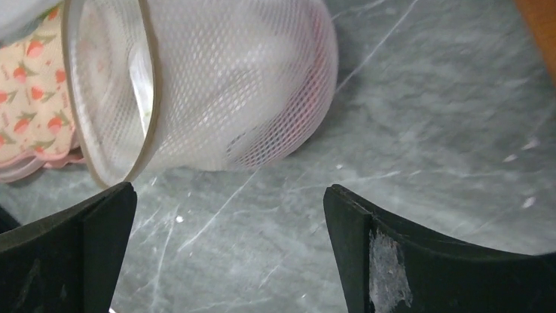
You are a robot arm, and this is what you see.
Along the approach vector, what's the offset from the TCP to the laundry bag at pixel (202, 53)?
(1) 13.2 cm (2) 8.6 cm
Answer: (2) 8.6 cm
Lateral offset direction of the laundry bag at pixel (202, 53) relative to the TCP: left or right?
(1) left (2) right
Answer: (1) left
